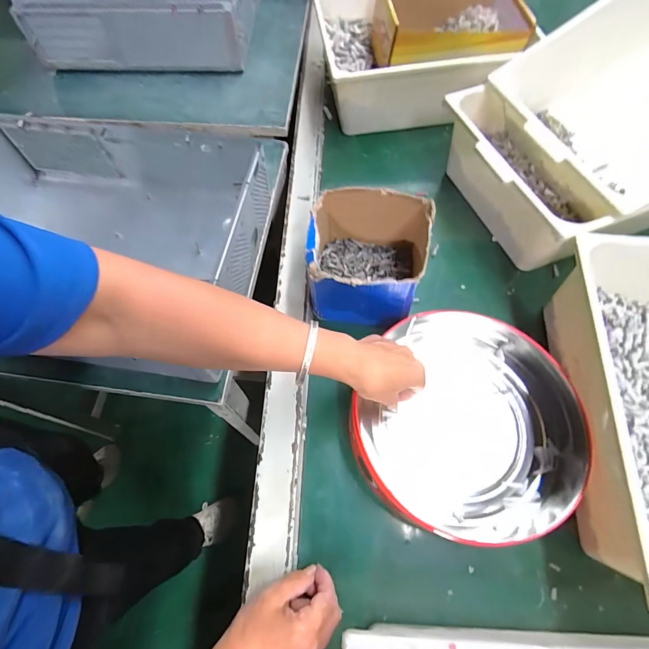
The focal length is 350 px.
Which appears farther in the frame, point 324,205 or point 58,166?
point 58,166

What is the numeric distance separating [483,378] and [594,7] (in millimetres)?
522

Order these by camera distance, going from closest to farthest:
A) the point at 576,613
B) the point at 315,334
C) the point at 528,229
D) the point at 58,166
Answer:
the point at 315,334 → the point at 576,613 → the point at 528,229 → the point at 58,166

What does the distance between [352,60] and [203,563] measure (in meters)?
1.277

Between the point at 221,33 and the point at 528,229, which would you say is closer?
the point at 528,229

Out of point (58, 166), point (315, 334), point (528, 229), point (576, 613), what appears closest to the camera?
point (315, 334)

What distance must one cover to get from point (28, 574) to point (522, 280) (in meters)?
0.670

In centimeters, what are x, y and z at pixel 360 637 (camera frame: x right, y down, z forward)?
(2.6, 23.2, 25.0)

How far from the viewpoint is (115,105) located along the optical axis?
0.743 meters

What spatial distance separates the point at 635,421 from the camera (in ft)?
1.290

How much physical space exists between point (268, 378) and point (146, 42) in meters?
0.746

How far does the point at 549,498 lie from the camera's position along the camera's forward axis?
389 mm

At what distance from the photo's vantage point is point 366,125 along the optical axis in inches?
26.27

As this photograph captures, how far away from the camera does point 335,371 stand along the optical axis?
0.310 m

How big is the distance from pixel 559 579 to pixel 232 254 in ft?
1.667

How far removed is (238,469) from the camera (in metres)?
1.092

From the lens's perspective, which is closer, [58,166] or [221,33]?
[58,166]

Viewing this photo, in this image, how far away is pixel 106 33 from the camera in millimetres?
699

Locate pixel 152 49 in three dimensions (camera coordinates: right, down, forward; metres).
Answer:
(-0.350, -0.556, 0.719)

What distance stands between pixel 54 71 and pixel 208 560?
4.074 feet

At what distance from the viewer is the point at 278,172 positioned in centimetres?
62.2

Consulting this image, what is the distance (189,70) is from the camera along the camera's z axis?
29.19 inches

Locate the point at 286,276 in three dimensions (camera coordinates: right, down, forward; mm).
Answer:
(-61, -74, 548)
